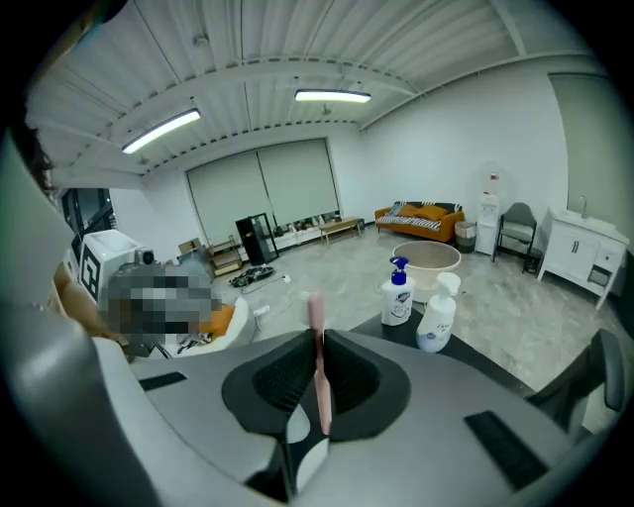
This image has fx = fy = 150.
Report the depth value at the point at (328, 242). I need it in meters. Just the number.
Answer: 3.49
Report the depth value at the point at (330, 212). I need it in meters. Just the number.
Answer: 4.05
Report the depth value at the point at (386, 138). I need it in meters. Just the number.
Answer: 2.83
